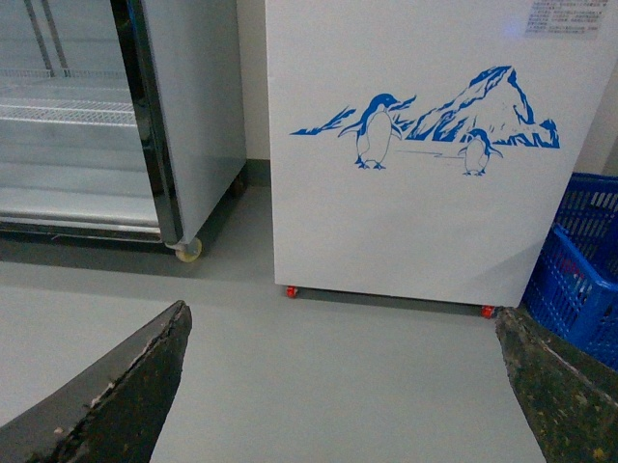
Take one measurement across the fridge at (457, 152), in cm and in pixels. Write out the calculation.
True span ≈ 51.8 cm
Edges: (271, 152), (578, 152)
Apparent span = 578 − 271 = 307 px
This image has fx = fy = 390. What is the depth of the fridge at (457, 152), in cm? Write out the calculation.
Distance from the camera = focal length × true span ÷ apparent span = 390 × 51.8 ÷ 307 = 65.8 cm
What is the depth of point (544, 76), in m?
0.581
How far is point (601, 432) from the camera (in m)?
0.068
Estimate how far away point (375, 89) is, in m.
0.623
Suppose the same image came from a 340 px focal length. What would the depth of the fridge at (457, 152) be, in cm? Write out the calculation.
Distance from the camera = focal length × true span ÷ apparent span = 340 × 51.8 ÷ 307 = 57.4 cm
